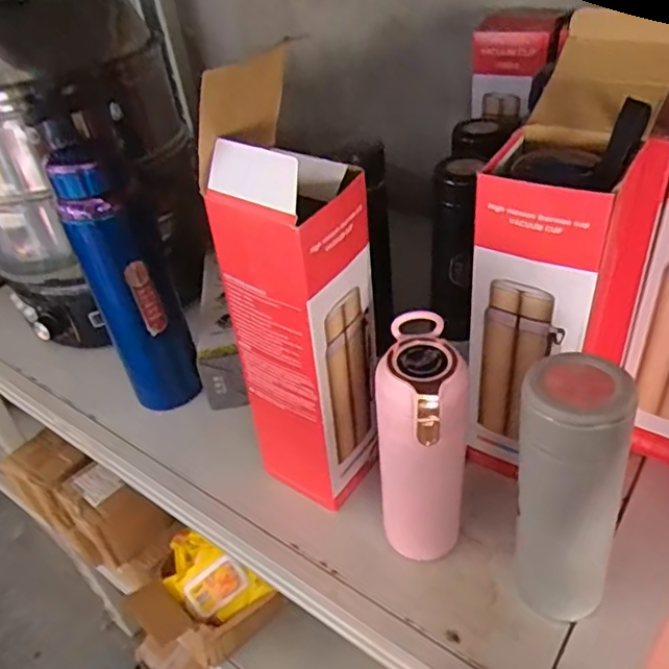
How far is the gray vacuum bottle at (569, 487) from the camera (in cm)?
40.3
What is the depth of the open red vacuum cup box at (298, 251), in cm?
47.4
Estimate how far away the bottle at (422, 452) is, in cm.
46.0
